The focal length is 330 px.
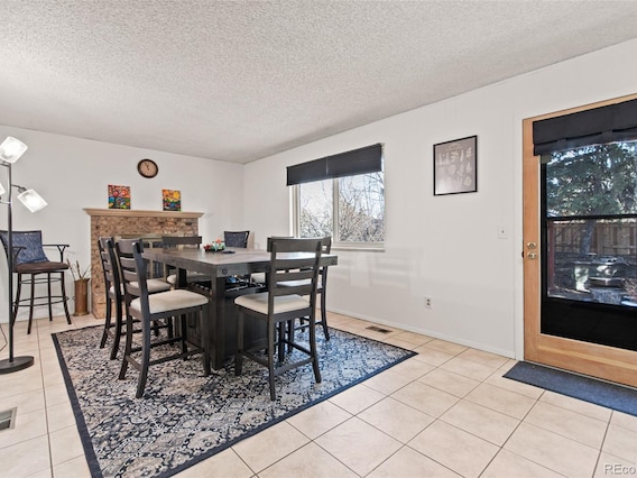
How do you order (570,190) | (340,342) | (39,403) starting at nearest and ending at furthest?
1. (39,403)
2. (570,190)
3. (340,342)

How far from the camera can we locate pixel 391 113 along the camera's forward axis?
3.79m

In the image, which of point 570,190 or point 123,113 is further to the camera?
point 123,113

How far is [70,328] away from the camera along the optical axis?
3828mm

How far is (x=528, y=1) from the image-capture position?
6.41 feet

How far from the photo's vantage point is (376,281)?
4.03m

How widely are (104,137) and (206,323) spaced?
3.57 metres

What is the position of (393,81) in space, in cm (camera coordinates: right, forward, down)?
(67, 297, -141)

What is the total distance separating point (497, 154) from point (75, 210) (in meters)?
5.26

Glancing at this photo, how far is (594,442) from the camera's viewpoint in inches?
69.2

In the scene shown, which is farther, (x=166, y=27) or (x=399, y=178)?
(x=399, y=178)

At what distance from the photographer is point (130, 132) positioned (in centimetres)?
441

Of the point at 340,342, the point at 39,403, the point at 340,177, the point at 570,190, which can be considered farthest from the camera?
the point at 340,177

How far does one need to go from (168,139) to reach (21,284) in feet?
8.51

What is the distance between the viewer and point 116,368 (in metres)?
2.65

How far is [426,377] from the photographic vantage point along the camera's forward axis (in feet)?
8.33

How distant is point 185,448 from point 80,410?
0.87 meters

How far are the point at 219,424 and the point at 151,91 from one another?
2.92 m

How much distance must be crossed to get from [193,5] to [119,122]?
8.65 ft

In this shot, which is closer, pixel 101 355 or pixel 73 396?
pixel 73 396

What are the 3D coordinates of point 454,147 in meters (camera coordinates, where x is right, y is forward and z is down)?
(1.35, 3.29, -0.91)

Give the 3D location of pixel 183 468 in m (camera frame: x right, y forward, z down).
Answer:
(-0.63, 1.55, 1.07)

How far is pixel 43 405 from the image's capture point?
212 centimetres
